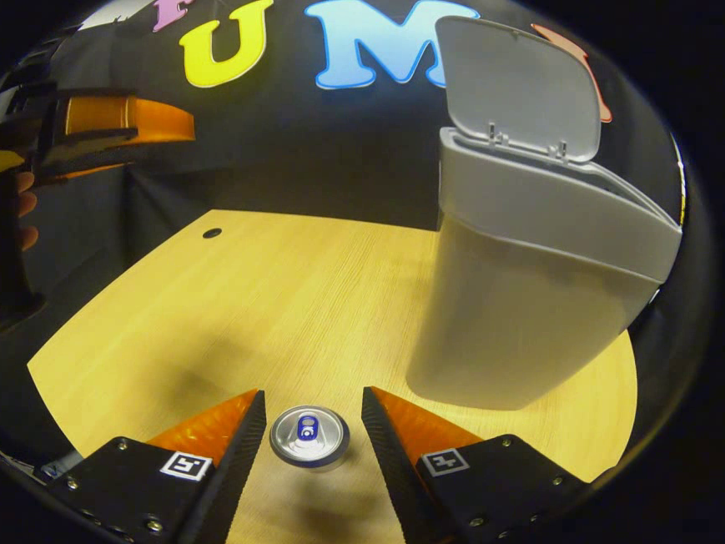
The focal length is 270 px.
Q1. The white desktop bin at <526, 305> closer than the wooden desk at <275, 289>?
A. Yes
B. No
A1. A

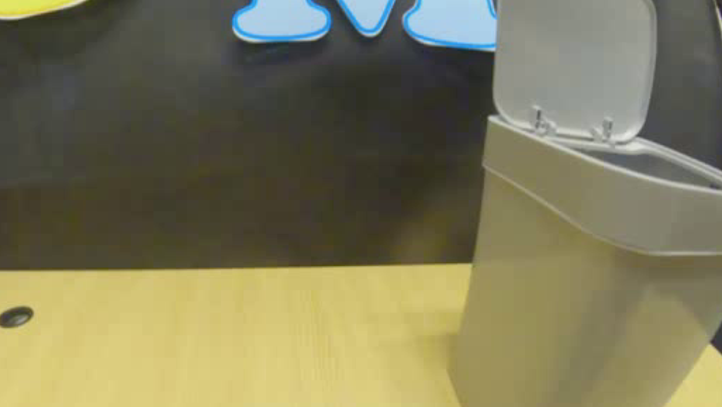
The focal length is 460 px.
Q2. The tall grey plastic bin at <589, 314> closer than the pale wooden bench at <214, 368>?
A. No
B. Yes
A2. B

